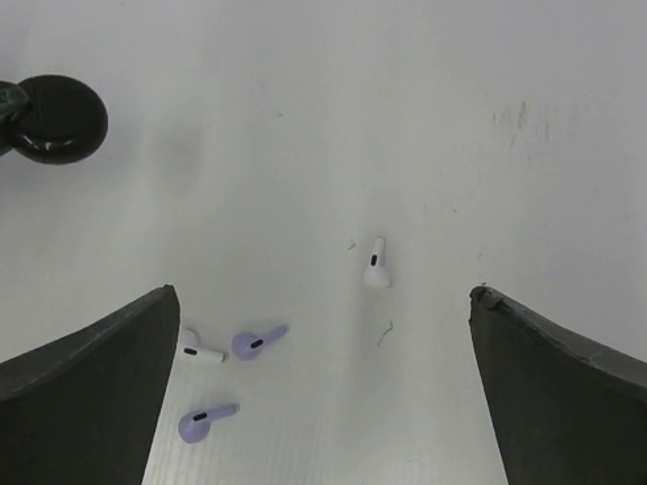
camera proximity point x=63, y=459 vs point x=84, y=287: Point x=63, y=459.
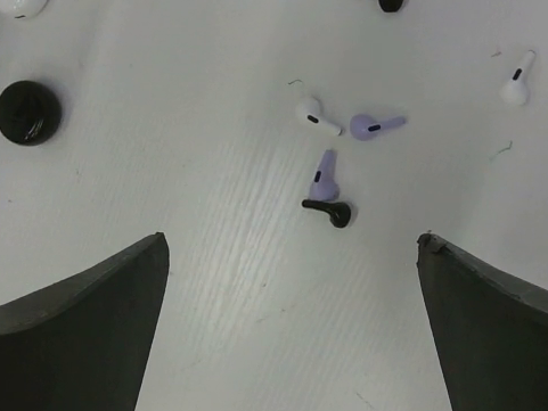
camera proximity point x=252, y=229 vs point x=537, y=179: Point x=537, y=179.
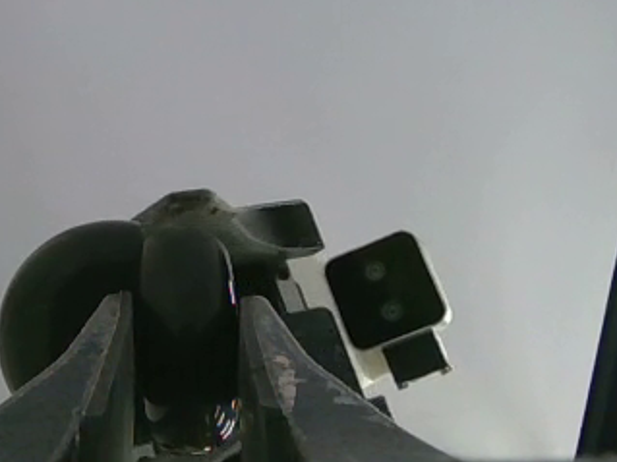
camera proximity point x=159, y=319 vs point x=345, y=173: Point x=159, y=319.
